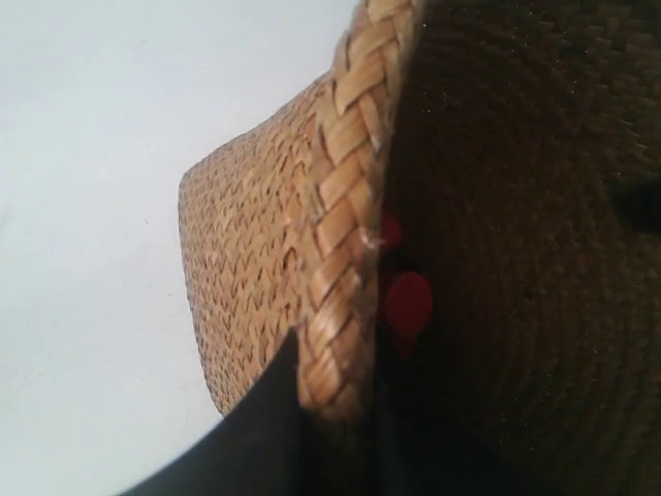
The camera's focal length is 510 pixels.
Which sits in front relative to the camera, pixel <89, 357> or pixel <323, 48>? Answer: pixel <89, 357>
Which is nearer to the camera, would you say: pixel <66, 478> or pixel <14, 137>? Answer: pixel <66, 478>
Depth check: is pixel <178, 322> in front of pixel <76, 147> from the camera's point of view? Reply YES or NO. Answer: YES
